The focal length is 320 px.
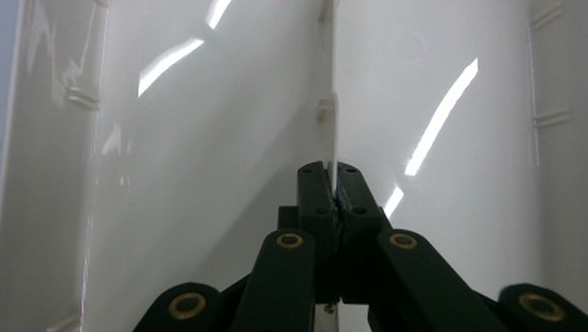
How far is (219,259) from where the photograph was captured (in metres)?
0.177

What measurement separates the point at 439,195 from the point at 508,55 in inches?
3.80

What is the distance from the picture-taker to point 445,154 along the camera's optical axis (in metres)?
0.187

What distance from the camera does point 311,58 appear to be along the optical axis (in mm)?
188

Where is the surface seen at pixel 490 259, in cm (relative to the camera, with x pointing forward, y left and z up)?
(18.4, -11.3, -5.4)

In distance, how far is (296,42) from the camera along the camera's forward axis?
0.618 ft

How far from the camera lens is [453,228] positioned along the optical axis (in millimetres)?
184

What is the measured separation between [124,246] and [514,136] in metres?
0.232

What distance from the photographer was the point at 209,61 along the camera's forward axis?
185mm

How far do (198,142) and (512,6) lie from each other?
0.681 feet

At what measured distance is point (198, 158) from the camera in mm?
181

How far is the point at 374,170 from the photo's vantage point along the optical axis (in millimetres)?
185

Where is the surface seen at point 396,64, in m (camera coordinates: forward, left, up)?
(0.190, -0.061, 0.060)

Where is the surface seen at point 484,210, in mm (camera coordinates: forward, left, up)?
(186, -111, -26)

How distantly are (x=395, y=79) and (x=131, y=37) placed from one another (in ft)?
0.504

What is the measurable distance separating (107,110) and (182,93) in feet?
0.139

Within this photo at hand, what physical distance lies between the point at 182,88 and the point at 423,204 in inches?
6.01

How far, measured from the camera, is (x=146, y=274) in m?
0.175
